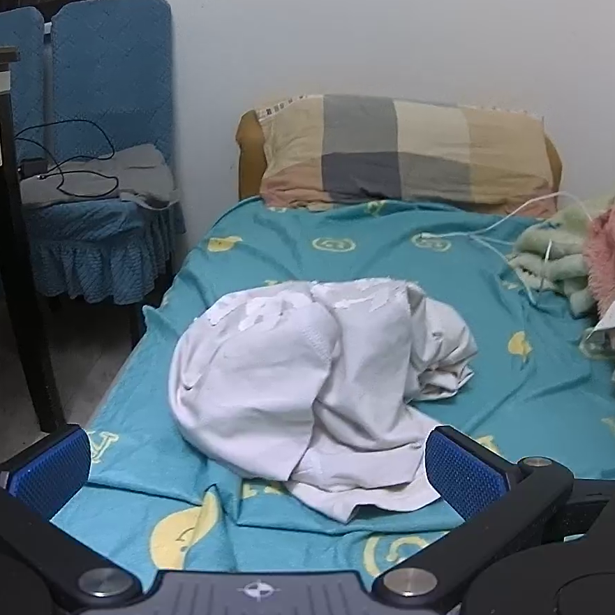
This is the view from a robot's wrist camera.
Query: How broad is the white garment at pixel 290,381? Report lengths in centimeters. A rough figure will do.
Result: That'd be about 23cm.
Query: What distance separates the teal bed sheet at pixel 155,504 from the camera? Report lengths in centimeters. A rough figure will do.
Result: The depth is 38cm.
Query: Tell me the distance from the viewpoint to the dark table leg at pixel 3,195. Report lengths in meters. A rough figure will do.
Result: Its depth is about 0.81m.
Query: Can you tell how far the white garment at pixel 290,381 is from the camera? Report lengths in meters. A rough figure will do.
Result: 0.40m or so.
